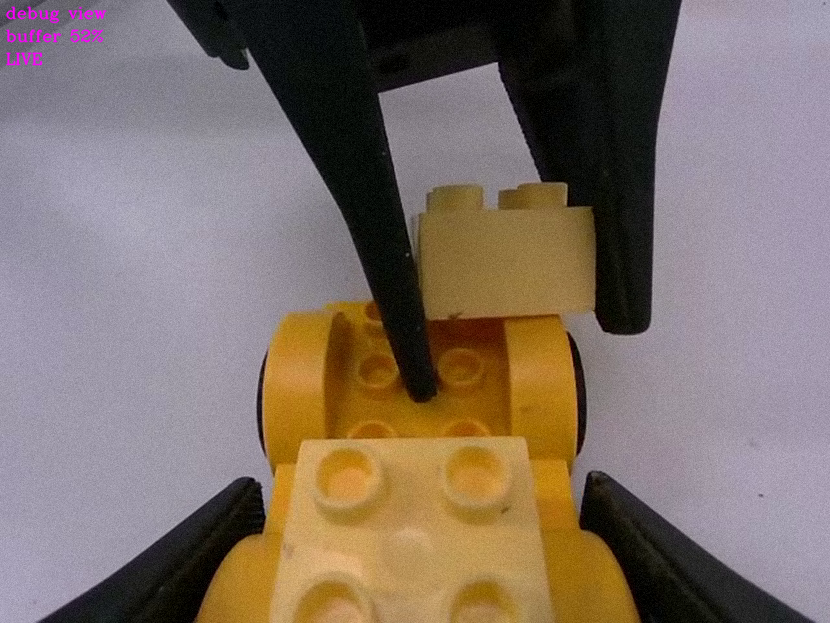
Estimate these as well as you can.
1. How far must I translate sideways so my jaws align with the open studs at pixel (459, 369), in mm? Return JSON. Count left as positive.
{"left_mm": -8}
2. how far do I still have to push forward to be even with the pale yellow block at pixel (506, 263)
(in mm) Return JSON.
{"estimate_mm": 15}
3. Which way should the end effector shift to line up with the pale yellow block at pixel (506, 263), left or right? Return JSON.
{"estimate": "right"}
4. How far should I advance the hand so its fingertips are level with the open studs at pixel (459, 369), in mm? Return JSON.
{"estimate_mm": 14}
